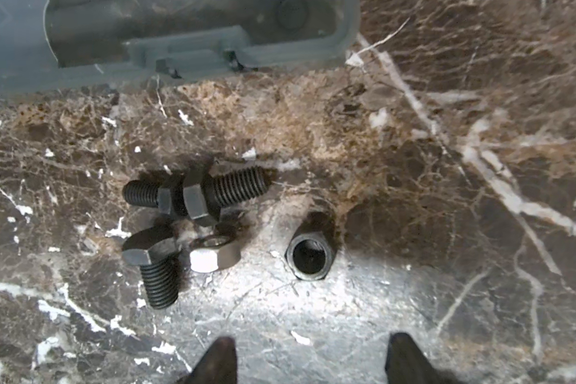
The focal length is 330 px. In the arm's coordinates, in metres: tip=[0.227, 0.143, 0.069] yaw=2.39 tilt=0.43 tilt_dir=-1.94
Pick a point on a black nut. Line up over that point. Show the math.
Black nut: pixel (309, 256)
Spot straight below the gripper: (336, 271)
Error right in the picture ≈ -0.012 m
Error up in the picture ≈ 0.008 m
Picture right, in the arm's axes = (cos(yaw), sin(yaw)) = (cos(2.39), sin(2.39)) = (-0.731, 0.683)
Picture up, in the arm's axes = (-sin(yaw), cos(yaw)) = (-0.683, -0.731)
Move = error right × picture right + error up × picture up = -0.012 × (-0.731, 0.683) + 0.008 × (-0.683, -0.731) = (0.003, -0.014) m
Target = tip + move = (0.227, 0.143) + (0.003, -0.014) = (0.230, 0.129) m
Length of the move = √(0.003² + (-0.014)²) = 0.014 m
Lined up to begin with (within 0.02 m)? 0.014 < 0.02, so yes
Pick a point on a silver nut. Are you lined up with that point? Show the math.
Silver nut: pixel (211, 254)
Spot straight below the gripper: (336, 271)
Error right in the picture ≈ -0.051 m
Error up in the picture ≈ 0.011 m
Picture right, in the arm's axes = (cos(yaw), sin(yaw)) = (cos(2.39), sin(2.39)) = (-0.731, 0.683)
Picture up, in the arm's axes = (-sin(yaw), cos(yaw)) = (-0.683, -0.731)
Move = error right × picture right + error up × picture up = -0.051 × (-0.731, 0.683) + 0.011 × (-0.683, -0.731) = (0.030, -0.043) m
Target = tip + move = (0.227, 0.143) + (0.030, -0.043) = (0.257, 0.100) m
Length of the move = √(0.030² + (-0.043)²) = 0.052 m
Lined up (within 0.02 m)? 0.052 ≥ 0.02, so no
